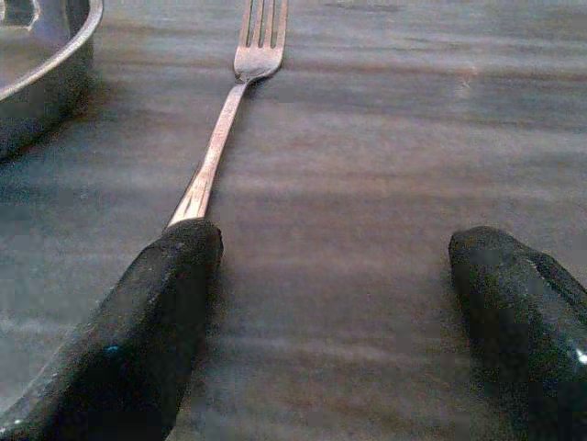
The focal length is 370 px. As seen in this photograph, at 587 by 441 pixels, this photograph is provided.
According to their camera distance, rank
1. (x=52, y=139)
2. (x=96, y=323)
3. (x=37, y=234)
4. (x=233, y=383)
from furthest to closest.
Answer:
1. (x=52, y=139)
2. (x=37, y=234)
3. (x=233, y=383)
4. (x=96, y=323)

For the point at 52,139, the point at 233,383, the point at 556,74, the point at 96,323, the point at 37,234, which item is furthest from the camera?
the point at 556,74

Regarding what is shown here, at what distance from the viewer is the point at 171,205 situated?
114 millimetres

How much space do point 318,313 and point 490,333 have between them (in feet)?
0.123

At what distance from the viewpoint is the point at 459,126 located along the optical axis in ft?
0.445

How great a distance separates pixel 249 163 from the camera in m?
0.125

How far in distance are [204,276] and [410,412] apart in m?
0.053

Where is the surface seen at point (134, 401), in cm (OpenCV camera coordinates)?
(-2.5, 2.9, 5.9)

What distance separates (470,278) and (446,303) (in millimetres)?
10

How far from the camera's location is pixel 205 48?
6.91 inches

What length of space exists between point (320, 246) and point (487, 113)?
8.9 cm

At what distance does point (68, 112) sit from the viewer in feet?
0.478

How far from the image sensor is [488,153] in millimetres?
126

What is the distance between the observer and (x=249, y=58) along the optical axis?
168 mm

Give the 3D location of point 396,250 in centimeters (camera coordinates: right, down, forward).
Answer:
(2.8, 1.0, 10.3)

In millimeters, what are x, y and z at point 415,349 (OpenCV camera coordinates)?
(28, 31, 85)

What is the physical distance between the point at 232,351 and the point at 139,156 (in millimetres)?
77

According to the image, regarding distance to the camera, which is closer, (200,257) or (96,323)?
(96,323)

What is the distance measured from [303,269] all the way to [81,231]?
6.6cm

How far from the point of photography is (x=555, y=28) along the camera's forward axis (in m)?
0.180

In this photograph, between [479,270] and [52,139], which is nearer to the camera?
[479,270]

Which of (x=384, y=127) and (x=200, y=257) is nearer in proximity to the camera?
(x=200, y=257)

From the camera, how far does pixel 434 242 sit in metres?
0.104
